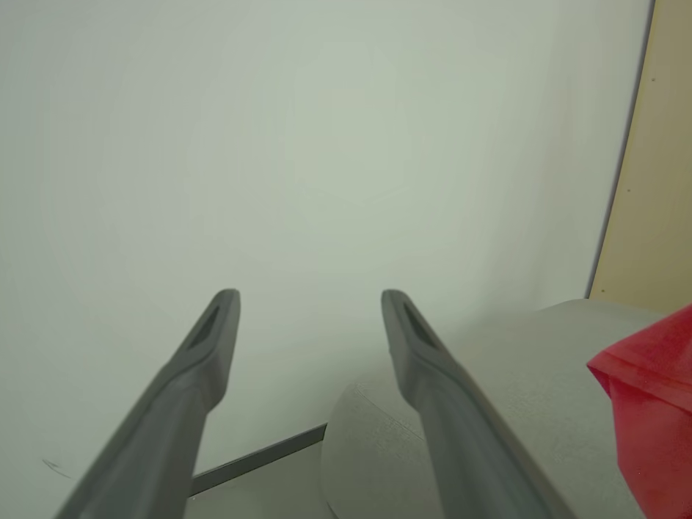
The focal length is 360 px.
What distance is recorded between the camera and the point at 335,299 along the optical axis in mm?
883

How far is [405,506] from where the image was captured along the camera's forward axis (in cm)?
46.0

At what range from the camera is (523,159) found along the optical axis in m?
1.29

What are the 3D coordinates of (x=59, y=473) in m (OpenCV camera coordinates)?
(-0.499, 0.374, 0.547)

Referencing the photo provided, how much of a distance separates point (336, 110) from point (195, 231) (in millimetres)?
391

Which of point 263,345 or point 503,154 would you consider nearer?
point 263,345

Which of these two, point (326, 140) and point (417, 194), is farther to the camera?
point (417, 194)

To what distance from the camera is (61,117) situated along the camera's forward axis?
48.4 centimetres

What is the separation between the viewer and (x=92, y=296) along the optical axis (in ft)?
1.80

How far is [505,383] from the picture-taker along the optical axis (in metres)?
0.58

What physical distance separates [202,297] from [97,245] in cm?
20.1

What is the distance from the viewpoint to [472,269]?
123.3 centimetres

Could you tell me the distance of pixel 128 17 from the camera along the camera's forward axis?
0.51 m

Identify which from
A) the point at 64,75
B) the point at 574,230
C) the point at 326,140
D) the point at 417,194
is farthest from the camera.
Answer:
the point at 574,230

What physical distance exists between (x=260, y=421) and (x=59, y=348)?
1.480 feet

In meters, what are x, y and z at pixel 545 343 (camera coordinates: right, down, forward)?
(0.402, 0.171, 0.737)

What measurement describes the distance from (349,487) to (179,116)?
667 mm

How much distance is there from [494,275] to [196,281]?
1.06 metres

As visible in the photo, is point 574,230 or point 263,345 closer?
point 263,345

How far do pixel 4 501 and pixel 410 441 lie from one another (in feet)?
2.19

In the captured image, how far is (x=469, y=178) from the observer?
1119 millimetres

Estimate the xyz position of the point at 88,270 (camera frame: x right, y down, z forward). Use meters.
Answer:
(-0.417, 0.017, 0.539)

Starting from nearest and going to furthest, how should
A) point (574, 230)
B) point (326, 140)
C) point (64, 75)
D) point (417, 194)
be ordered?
point (64, 75), point (326, 140), point (417, 194), point (574, 230)
